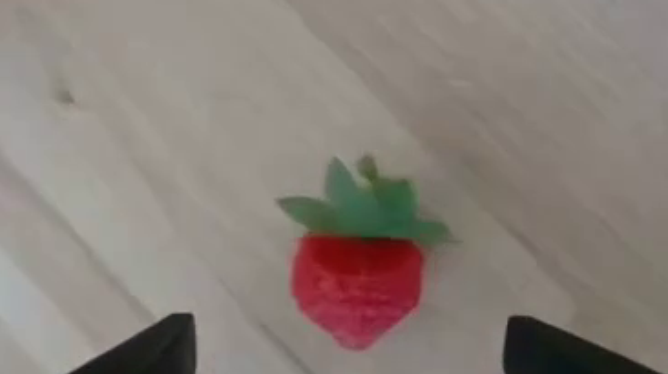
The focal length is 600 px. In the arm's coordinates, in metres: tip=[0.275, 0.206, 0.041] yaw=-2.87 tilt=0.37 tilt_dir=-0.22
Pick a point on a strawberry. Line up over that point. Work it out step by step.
Strawberry: at (356, 267)
Spot straight below the gripper: (389, 298)
Offset right in the picture ≈ -0.009 m
Offset up in the picture ≈ 0.007 m
Picture right, in the arm's axes = (cos(yaw), sin(yaw)) = (cos(-2.87), sin(-2.87)) = (-0.963, -0.268)
Picture up, in the arm's axes = (-sin(yaw), cos(yaw)) = (0.268, -0.963)
Move = offset right · picture right + offset up · picture up = -0.009 · (-0.963, -0.268) + 0.007 · (0.268, -0.963) = (0.011, -0.004) m
New position = tip + move = (0.275, 0.206) + (0.011, -0.004) = (0.286, 0.202) m
Length of the move = √(0.011² + (-0.004)²) = 0.012 m
Lined up before moving (within 0.02 m)? 0.012 < 0.02, so yes
